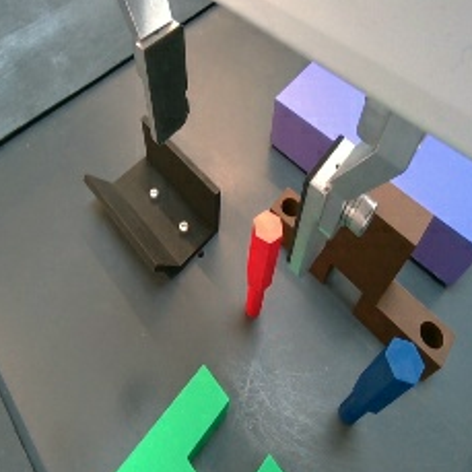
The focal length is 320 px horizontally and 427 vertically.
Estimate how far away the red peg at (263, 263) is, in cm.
24.3
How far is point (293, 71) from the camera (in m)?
0.48
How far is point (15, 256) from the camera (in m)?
0.34
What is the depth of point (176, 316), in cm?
31.2
